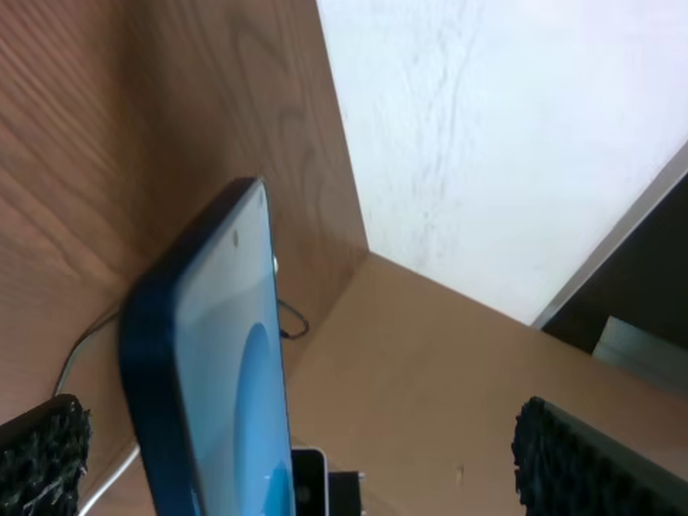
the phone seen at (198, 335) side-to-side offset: 1.6 cm to the left
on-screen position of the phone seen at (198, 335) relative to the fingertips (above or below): above
